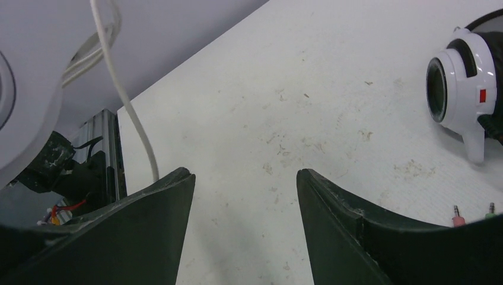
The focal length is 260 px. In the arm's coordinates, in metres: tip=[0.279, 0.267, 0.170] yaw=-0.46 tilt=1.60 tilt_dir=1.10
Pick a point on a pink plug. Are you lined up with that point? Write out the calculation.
Pink plug: pixel (459, 218)
Going straight down, the gripper lands at: (313, 259)
Gap right in the image ≈ 0.137 m
Gap up in the image ≈ 0.014 m
Image right, in the arm's axes = (cos(yaw), sin(yaw)) = (cos(-0.46), sin(-0.46)) = (0.896, -0.444)
Image up, in the arm's axes = (-sin(yaw), cos(yaw)) = (0.444, 0.896)
Move = gap right × image right + gap up × image up = 0.137 × (0.896, -0.444) + 0.014 × (0.444, 0.896) = (0.129, -0.048) m
New position = tip + move = (0.279, 0.267) + (0.129, -0.048) = (0.408, 0.219) m
Length of the move = √(0.129² + (-0.048)²) = 0.138 m
Lined up (within 0.02 m)? 0.138 ≥ 0.02, so no
